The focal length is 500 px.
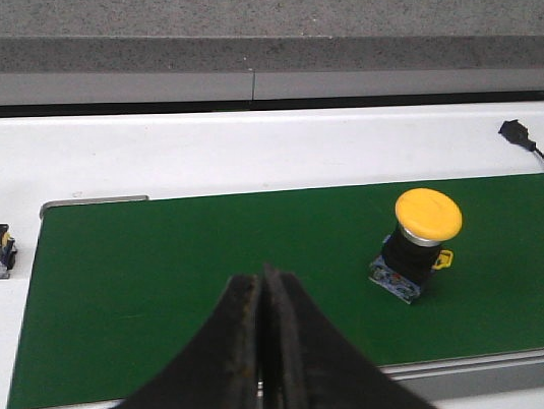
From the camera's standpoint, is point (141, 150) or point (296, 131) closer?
point (141, 150)

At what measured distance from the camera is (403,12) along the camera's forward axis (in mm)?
545

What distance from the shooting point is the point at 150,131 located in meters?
0.534

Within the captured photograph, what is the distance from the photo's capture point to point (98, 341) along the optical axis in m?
0.307

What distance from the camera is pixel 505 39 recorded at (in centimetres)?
53.1

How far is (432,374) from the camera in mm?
320

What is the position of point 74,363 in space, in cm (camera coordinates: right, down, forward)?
(-11.7, 9.4, 29.7)

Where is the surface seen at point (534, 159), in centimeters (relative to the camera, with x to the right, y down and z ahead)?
(28.2, -4.9, 54.8)

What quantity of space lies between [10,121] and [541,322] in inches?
20.52

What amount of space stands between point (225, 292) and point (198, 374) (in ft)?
0.115

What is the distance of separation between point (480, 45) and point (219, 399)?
1.821 ft

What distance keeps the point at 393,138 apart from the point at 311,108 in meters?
0.100

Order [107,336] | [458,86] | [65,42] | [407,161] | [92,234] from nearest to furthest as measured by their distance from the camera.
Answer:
[107,336], [92,234], [65,42], [407,161], [458,86]

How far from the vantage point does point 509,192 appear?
1.358 ft

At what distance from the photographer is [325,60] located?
527 millimetres

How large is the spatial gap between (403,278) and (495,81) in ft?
1.238

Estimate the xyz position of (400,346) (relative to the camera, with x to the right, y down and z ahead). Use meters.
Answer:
(0.080, 0.089, 0.318)

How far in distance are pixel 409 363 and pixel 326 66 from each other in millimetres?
331

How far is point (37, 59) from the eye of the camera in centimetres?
48.6

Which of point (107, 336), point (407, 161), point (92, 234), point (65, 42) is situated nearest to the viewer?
point (107, 336)

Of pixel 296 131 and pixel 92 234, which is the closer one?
pixel 92 234

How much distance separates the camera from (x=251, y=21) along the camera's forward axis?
1.678 feet
